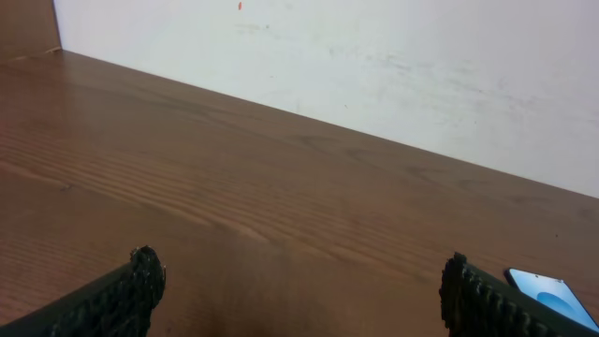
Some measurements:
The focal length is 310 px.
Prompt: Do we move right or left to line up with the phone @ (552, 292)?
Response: Pretty sure it's right.

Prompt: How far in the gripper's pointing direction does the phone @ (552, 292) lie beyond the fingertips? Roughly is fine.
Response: 0.18 meters.

